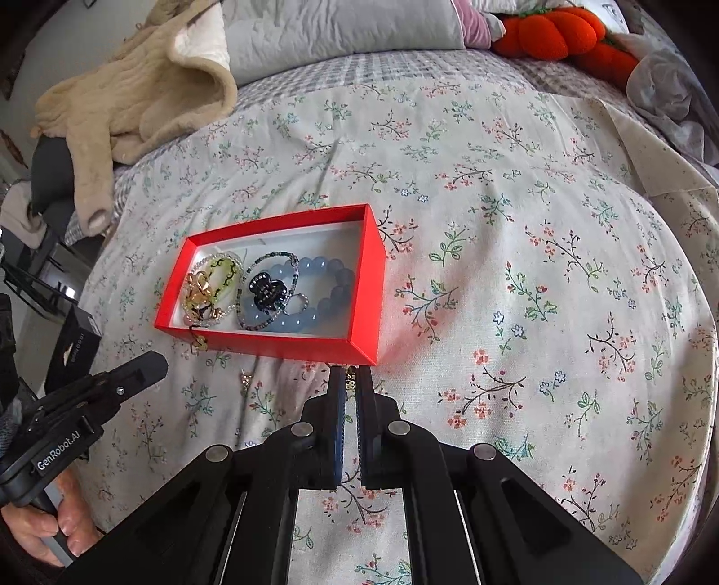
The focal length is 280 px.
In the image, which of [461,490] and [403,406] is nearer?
[461,490]

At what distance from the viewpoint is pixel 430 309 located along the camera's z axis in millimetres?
191

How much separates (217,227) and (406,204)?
0.221 meters

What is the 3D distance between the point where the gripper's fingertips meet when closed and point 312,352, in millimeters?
48

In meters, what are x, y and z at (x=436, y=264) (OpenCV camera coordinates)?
(0.065, -0.031, 0.205)

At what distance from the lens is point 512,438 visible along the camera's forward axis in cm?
13.8

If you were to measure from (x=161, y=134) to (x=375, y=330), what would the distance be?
0.724 m

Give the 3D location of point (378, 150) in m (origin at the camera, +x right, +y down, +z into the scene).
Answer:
(0.032, -0.187, 0.300)

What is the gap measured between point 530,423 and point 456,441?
5.2cm

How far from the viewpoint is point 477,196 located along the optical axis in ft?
0.726

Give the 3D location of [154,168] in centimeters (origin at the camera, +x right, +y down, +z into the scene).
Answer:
(-44.8, -30.8, 45.5)

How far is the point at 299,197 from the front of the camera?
0.925ft

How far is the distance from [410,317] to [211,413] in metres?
0.183

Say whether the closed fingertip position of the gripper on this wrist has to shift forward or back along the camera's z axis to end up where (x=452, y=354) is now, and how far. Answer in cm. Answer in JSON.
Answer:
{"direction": "forward", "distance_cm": 4.1}

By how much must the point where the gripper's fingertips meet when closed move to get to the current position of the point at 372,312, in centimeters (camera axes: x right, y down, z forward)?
(1.2, -3.1, 4.4)

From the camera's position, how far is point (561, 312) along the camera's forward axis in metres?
0.160

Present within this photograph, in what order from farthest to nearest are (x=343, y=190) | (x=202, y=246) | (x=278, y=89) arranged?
1. (x=278, y=89)
2. (x=343, y=190)
3. (x=202, y=246)

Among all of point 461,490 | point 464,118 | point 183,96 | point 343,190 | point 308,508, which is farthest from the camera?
point 183,96

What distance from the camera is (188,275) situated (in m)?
0.217

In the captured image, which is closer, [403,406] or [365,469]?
[365,469]

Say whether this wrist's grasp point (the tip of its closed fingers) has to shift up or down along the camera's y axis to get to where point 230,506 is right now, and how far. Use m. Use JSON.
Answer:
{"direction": "down", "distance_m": 0.017}

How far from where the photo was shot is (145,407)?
8.63 inches

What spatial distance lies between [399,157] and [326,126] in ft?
0.461

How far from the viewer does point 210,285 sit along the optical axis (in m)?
0.214

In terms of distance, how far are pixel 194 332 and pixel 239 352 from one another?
5.0 cm

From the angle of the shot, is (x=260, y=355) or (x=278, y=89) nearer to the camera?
(x=260, y=355)

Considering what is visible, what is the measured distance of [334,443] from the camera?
0.238ft
